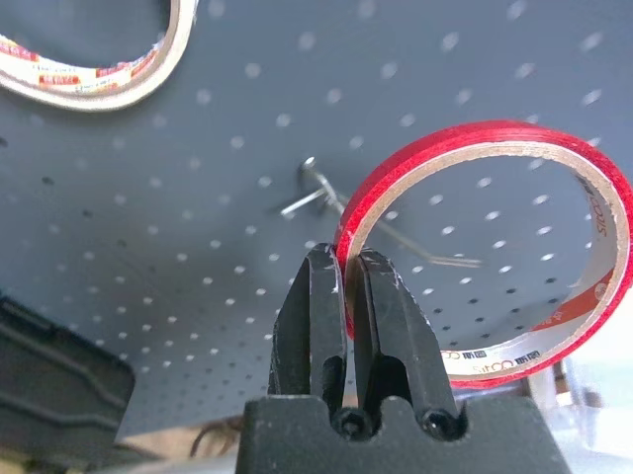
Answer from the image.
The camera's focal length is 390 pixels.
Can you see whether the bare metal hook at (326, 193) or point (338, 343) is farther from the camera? The bare metal hook at (326, 193), I'd say.
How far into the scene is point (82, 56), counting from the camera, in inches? About 6.1 inches.
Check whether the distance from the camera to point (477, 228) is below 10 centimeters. No.
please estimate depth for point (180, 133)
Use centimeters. That's 18.1 centimeters.
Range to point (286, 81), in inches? Roughly 6.5 inches from the viewpoint.
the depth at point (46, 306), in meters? The depth is 0.266 meters.
